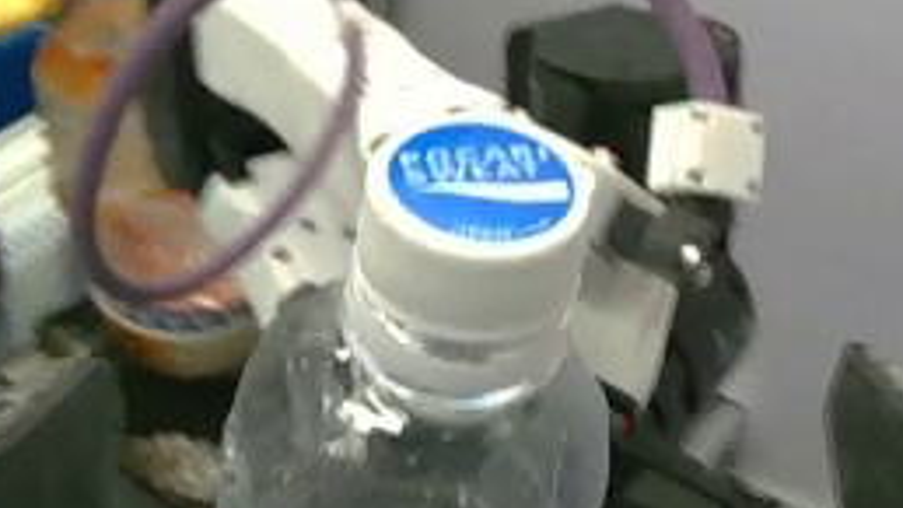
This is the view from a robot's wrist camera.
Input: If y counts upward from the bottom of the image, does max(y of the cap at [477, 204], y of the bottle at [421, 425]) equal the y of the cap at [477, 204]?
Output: yes
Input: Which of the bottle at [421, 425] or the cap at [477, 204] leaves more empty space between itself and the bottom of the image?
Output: the cap
